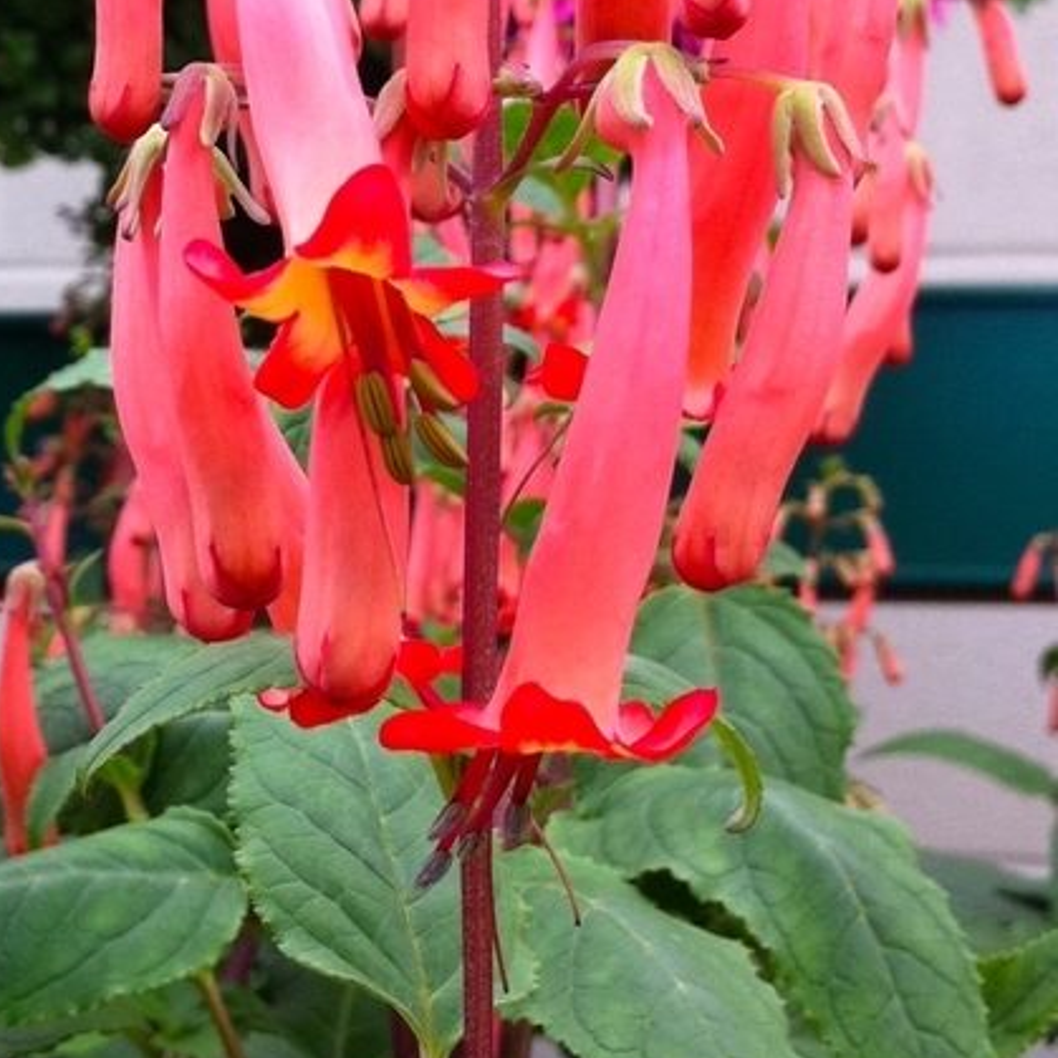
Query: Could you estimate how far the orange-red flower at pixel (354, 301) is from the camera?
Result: Depth: 20.9 cm.
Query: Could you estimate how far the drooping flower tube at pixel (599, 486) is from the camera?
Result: Depth: 21.1 cm.
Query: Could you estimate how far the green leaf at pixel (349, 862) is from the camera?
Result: Depth: 25.9 cm.
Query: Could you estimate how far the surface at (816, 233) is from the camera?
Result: Depth: 22.3 cm.
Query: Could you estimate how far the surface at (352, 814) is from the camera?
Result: Depth: 26.3 cm.
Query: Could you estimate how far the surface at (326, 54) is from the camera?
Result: Depth: 20.7 cm.
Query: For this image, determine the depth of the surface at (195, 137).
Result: Its depth is about 22.5 cm.
